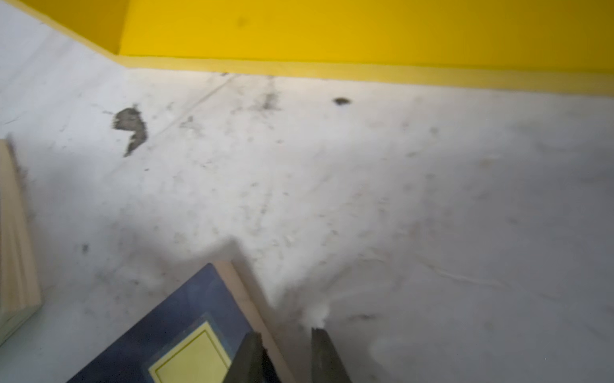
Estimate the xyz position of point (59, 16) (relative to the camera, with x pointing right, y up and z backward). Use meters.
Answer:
(-0.110, 0.073, -0.109)

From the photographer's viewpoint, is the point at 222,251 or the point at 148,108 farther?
the point at 148,108

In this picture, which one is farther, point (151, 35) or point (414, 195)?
point (151, 35)

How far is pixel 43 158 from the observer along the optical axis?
17.3 centimetres

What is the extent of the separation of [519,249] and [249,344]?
0.276 ft

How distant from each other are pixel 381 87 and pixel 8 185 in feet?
0.83

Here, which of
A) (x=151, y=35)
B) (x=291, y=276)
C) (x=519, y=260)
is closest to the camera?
(x=519, y=260)

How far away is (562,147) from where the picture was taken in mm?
82

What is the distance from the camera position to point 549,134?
8.3 centimetres

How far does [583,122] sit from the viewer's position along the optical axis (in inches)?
3.17

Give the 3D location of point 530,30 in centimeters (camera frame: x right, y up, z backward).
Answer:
(5.9, 4.0, -7.8)

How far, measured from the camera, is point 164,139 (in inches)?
5.26

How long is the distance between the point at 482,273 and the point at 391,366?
4.0 cm

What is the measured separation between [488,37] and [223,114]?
0.327ft

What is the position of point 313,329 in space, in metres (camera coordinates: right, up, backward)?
(0.002, -0.045, -0.093)

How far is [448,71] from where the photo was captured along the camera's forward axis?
8.6cm

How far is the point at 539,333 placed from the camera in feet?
0.26

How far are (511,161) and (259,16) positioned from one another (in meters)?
0.10

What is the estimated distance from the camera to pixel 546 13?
7.7 cm

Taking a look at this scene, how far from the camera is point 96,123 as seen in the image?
0.15 metres

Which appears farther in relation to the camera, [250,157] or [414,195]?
[250,157]

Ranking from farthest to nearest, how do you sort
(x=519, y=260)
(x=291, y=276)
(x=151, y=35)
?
(x=151, y=35)
(x=291, y=276)
(x=519, y=260)

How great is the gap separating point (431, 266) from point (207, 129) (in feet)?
0.35
